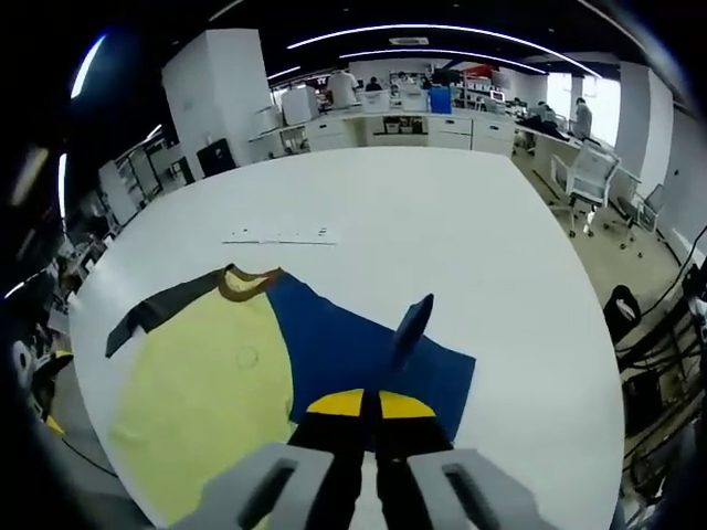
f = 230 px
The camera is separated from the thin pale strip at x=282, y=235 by 42 centimetres.
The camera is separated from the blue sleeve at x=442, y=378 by 20 centimetres.
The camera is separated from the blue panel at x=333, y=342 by 25 centimetres.
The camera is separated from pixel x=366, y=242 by 37 centimetres.
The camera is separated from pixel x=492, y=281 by 28 centimetres.
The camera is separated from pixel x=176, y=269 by 42 centimetres.
